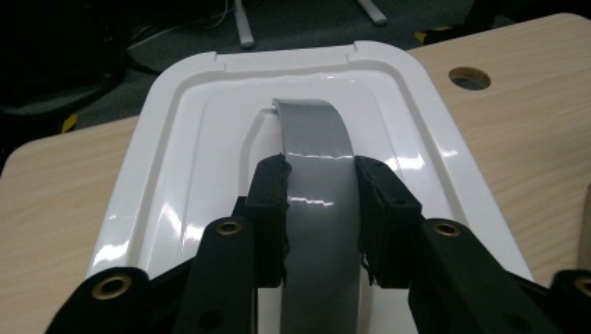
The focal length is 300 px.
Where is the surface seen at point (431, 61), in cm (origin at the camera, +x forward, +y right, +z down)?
(40.9, 18.4, -14.4)

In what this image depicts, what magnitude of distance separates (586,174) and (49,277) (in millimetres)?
490

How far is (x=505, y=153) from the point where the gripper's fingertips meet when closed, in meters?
0.282

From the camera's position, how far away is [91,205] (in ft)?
0.954

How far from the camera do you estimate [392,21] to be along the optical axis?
1733 millimetres

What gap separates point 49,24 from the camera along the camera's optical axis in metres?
1.234

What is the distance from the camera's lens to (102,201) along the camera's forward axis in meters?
0.293

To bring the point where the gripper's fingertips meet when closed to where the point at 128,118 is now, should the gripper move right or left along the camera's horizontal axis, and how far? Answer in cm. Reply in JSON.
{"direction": "left", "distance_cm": 21.2}

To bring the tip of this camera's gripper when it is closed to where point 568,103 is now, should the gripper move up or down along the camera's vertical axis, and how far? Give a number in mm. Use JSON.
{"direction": "up", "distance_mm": 81}

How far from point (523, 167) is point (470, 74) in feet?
0.528

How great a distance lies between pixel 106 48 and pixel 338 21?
4.001 ft

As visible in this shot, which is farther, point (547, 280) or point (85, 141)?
point (85, 141)

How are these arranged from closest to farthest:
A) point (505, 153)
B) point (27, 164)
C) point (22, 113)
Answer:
point (505, 153) → point (27, 164) → point (22, 113)

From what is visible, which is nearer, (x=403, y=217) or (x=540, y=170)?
(x=403, y=217)

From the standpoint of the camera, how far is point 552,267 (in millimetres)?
235

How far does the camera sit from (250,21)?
5.915ft

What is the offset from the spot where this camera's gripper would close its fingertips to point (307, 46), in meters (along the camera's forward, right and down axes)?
(1.497, 0.052, -0.652)

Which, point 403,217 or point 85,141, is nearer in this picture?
point 403,217

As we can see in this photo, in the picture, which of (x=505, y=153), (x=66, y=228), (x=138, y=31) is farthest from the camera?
(x=138, y=31)

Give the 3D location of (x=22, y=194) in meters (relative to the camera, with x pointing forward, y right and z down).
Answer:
(0.303, -0.276, 0.027)

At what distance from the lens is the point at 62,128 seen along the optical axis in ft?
4.049

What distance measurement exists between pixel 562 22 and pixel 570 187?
329mm

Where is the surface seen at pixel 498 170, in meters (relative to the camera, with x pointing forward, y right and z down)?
(0.295, 0.199, 0.003)

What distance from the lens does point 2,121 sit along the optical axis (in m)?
1.164

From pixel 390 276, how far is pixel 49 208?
0.340 meters

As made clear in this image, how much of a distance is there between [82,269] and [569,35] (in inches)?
25.98

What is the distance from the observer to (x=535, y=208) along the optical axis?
0.268 m
